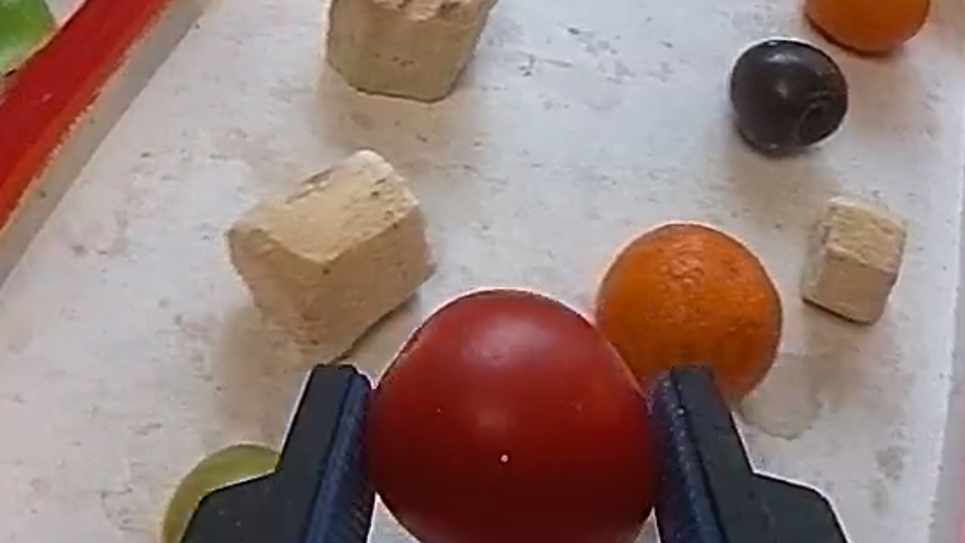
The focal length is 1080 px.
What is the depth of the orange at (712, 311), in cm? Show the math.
True size ≈ 3.4 cm
Edges: (599, 293), (781, 323)
Size in the image = √((781 − 599)² + (323 − 293)²) = 184 px
Depth = focal length × true size / size in the image = 1080 × 3.4 / 184 = 20.0 cm
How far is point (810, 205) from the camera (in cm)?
24.9
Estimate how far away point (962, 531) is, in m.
0.196
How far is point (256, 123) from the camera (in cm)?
23.2
